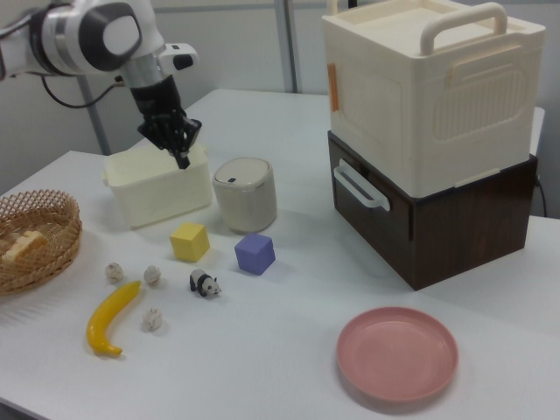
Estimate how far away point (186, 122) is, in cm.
92.8
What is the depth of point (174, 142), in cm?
95.3
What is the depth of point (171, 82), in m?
0.90
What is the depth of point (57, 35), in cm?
74.6
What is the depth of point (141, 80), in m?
0.86
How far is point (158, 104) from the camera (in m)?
0.89
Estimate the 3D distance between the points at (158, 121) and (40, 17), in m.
0.25
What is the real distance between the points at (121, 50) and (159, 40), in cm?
10.4
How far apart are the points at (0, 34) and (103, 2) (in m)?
0.15
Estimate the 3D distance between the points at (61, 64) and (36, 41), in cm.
4.7
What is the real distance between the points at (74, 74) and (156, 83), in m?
0.13
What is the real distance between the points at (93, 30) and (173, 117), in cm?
22.2
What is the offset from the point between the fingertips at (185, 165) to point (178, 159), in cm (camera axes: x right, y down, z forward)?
-0.8, -1.0, -2.0
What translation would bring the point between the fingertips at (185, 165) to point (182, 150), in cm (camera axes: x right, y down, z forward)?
0.1, -2.6, -3.5
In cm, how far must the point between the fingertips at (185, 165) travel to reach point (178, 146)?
5.4
